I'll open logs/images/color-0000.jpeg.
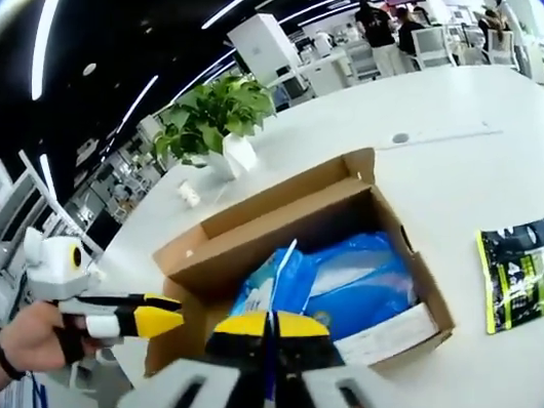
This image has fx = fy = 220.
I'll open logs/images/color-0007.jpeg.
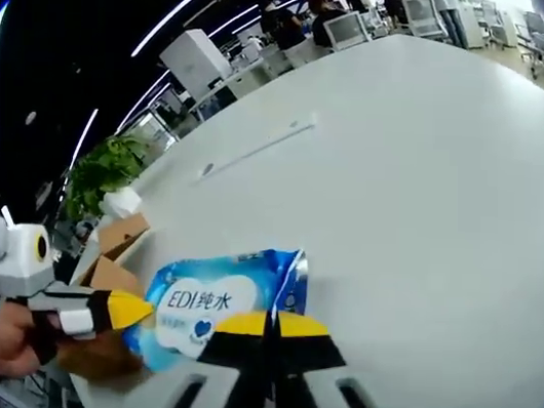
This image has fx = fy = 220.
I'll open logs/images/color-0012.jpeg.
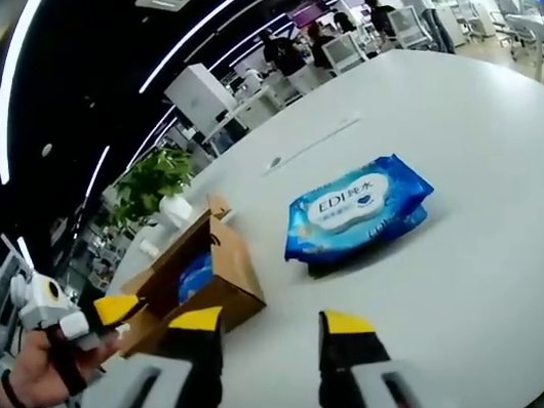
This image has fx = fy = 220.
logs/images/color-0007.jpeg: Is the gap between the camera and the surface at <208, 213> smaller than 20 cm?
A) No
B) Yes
A
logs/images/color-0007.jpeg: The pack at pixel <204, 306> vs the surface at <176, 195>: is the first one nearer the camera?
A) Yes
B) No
A
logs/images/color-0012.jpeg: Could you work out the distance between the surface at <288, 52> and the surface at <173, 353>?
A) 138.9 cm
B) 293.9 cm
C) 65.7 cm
B
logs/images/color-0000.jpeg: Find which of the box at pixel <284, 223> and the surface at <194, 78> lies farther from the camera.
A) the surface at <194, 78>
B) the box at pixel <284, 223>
A
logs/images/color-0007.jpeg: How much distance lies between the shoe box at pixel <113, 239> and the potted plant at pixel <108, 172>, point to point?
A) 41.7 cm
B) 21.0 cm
A
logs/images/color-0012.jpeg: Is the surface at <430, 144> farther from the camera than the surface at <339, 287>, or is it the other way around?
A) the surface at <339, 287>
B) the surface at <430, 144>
B
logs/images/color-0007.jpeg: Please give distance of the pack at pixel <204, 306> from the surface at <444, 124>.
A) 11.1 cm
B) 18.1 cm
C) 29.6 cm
C
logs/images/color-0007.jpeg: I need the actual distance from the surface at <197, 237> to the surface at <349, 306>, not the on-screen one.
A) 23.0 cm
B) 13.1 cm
A
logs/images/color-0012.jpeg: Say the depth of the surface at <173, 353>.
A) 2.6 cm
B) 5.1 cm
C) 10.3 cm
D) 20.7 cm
B
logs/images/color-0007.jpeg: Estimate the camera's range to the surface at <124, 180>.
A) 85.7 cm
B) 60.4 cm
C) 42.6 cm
B
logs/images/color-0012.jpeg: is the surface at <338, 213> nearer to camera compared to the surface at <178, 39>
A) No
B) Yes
B
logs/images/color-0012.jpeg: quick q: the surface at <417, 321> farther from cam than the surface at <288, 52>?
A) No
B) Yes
A
